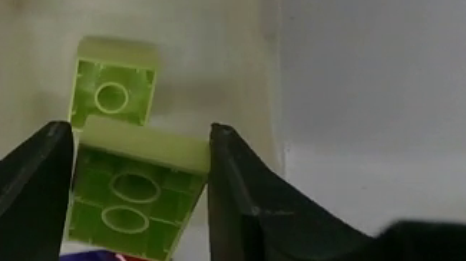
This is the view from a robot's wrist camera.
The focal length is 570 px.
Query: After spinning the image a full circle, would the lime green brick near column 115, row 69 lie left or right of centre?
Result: Left
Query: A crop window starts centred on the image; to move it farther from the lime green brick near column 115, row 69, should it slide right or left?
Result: Right
